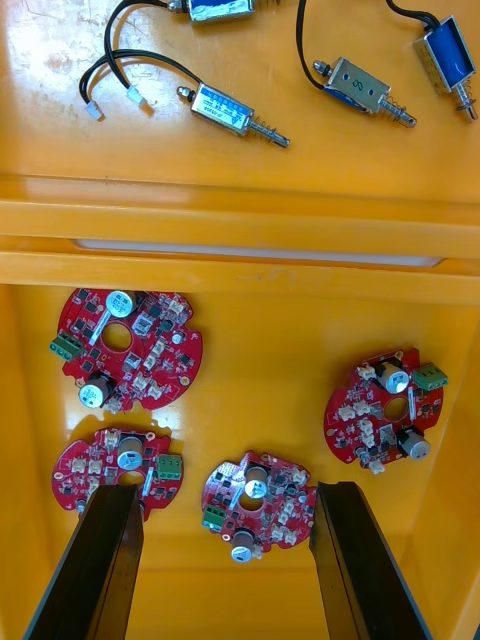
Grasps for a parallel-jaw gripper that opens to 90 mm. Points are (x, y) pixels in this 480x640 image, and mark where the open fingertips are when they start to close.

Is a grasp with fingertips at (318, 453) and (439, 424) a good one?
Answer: Yes

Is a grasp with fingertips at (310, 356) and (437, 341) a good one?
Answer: No

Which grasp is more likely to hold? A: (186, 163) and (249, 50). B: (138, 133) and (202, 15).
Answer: A

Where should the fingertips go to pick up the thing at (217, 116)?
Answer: [[227, 155], [256, 87]]

